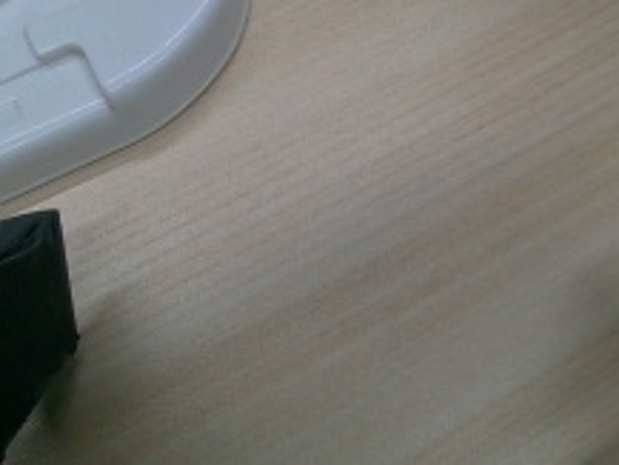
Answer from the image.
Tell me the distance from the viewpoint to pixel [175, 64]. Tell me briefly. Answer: Estimated at 11.5cm.
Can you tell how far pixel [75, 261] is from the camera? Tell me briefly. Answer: 11.2cm from the camera.
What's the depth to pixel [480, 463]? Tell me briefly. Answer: About 9.9cm.
